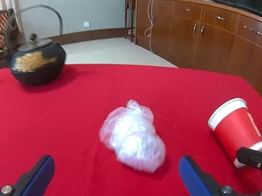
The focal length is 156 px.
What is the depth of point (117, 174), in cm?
17.4
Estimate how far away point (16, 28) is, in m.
1.688
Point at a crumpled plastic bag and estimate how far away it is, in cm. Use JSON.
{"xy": [132, 138], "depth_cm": 16.3}
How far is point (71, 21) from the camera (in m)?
2.108
